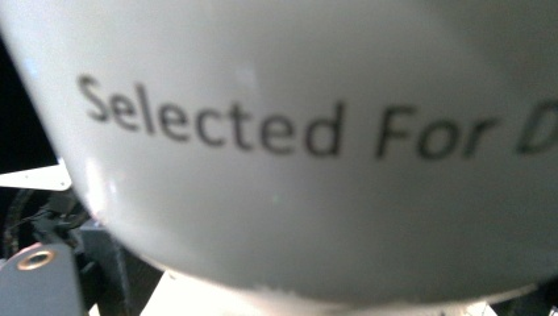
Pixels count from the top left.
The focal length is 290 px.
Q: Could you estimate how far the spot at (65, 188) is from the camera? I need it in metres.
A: about 0.323 m
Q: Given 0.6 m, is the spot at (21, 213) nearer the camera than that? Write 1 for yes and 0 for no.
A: 1
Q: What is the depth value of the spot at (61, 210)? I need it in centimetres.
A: about 32.5 cm
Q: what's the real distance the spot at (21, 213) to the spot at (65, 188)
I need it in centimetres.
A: about 4.9 cm
